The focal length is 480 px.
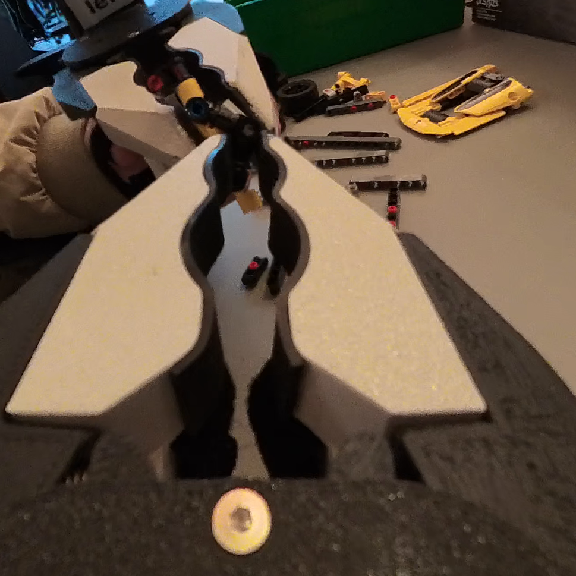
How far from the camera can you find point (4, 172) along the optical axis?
32.1 centimetres

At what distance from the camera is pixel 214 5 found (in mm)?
215

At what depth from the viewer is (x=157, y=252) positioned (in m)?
0.090

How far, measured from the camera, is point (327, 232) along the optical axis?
96mm

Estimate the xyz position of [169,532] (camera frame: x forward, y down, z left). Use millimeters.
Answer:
(54, 24, 12)

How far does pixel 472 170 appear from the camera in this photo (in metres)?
0.343

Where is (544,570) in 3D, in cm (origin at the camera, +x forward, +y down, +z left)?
(5.5, 2.6, -2.4)

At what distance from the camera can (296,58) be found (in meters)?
0.536

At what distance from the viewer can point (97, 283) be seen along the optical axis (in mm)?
83

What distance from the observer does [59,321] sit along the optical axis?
3.01 inches

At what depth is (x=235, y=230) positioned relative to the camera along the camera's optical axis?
0.352 meters
